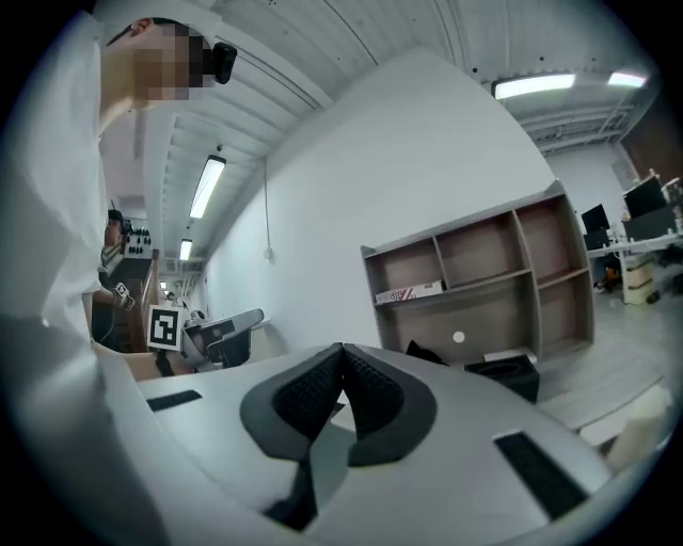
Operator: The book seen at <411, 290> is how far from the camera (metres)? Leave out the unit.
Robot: 0.557
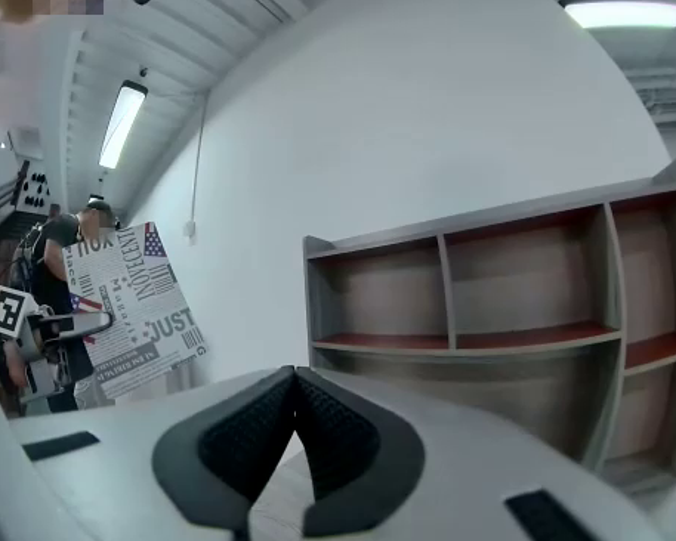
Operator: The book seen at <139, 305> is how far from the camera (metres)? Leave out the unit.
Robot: 0.256
